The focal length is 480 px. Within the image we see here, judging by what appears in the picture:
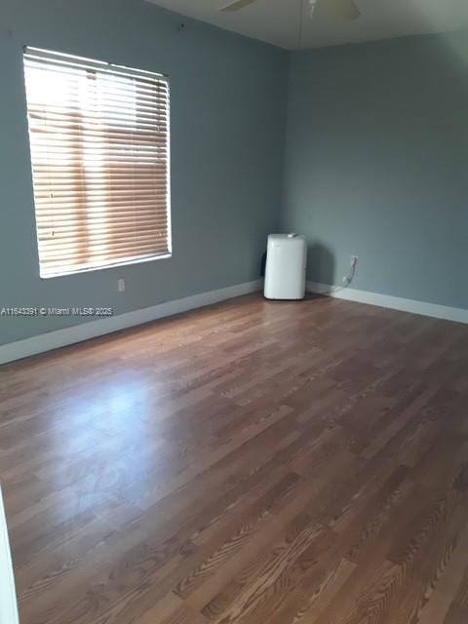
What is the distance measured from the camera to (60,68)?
10.5 feet

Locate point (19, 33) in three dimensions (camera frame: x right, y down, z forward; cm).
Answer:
(-131, -170, 294)

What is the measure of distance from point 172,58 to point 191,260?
1685mm

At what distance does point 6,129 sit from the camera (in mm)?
2982

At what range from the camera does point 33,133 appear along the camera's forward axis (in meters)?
3.15

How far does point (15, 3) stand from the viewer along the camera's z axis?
114 inches

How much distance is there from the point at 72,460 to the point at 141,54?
299 cm

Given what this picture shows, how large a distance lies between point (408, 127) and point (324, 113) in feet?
2.93

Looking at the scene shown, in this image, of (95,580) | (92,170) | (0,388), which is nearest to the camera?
(95,580)

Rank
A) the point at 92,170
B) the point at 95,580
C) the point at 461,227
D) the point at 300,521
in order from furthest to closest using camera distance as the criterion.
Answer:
the point at 461,227 → the point at 92,170 → the point at 300,521 → the point at 95,580

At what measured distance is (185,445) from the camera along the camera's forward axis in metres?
2.36

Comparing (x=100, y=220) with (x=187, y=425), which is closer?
(x=187, y=425)

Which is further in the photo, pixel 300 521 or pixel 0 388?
pixel 0 388

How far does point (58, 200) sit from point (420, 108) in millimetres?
3207

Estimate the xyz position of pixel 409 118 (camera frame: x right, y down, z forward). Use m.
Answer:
(1.60, -1.76, 4.36)

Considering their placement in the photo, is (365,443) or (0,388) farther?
(0,388)

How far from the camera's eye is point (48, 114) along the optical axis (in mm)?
3199

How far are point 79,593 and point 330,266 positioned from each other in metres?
4.17

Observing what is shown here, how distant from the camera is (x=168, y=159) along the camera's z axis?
408 cm

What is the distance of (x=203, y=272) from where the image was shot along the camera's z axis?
467 cm

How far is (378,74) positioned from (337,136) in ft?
2.12

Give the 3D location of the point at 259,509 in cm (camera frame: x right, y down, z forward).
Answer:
(10, 80, 194)

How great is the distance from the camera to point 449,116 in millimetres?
4160
